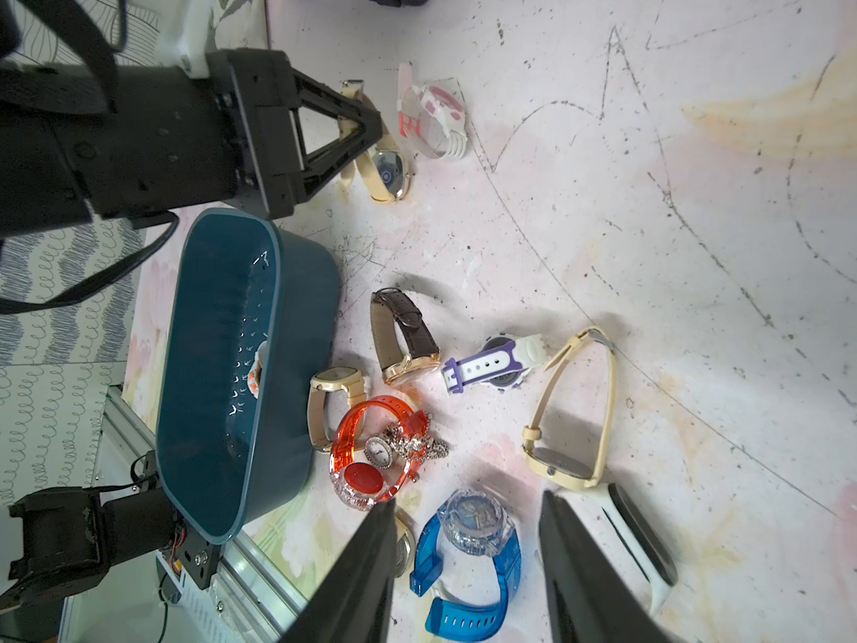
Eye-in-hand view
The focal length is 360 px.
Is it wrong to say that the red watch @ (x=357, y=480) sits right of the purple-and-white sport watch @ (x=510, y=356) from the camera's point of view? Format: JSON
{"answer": "yes"}

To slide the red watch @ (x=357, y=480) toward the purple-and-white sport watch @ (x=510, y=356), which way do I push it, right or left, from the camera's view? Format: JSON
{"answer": "right"}

